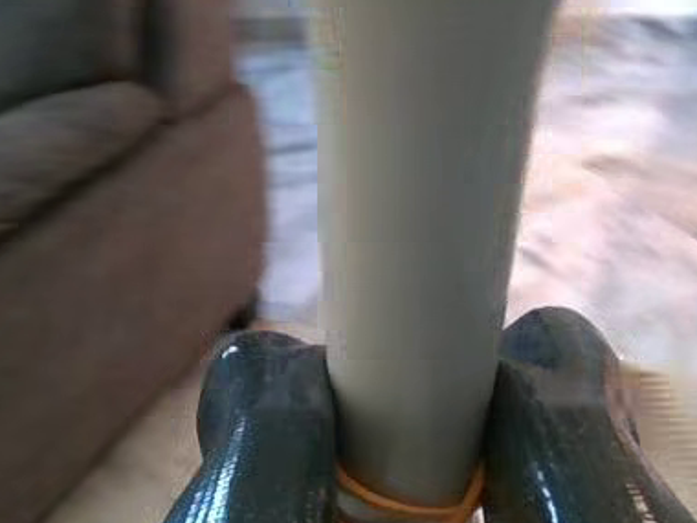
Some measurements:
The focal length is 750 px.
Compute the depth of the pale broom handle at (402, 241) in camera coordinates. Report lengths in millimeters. About 71 mm.
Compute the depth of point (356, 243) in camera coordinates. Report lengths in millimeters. About 74 mm.
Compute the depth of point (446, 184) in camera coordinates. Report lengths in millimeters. About 68 mm.
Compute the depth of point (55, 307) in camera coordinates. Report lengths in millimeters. About 894 mm.
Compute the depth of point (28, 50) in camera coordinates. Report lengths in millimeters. About 964 mm.
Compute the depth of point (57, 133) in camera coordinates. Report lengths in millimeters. About 904 mm.
